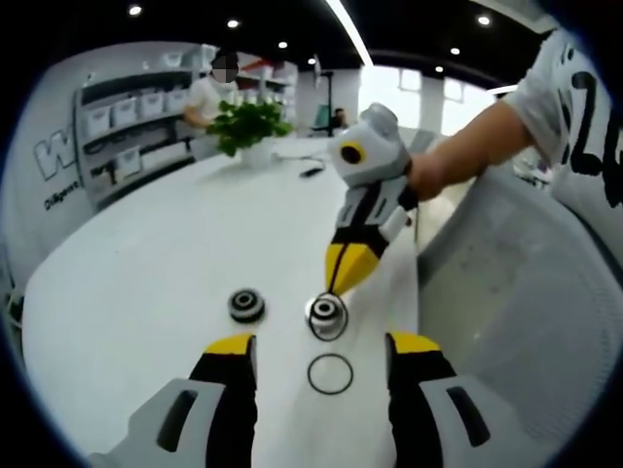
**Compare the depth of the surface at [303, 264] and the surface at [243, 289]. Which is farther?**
The surface at [303, 264]

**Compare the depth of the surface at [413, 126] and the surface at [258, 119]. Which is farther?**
The surface at [413, 126]

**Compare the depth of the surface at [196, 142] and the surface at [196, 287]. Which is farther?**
The surface at [196, 142]

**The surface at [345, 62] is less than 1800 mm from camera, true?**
No

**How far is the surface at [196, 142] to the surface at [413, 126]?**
4912 mm

